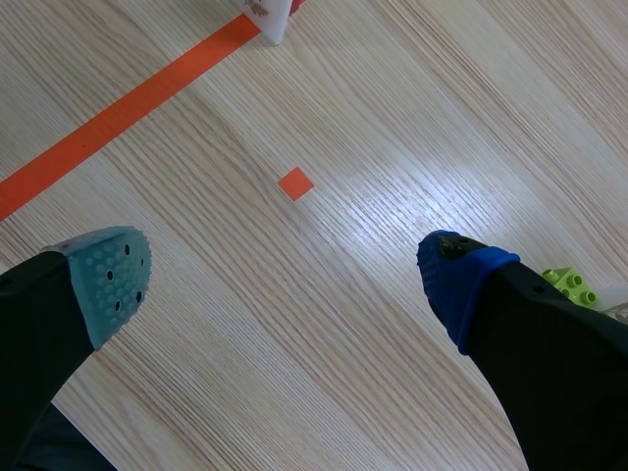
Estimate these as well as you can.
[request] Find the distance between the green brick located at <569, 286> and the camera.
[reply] Its depth is about 29.5cm.
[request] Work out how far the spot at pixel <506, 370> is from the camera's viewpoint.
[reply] Its depth is about 8.6cm.
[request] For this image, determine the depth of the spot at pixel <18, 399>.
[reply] Approximately 7.7cm.
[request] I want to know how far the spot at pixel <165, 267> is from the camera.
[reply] Depth: 25.9cm.
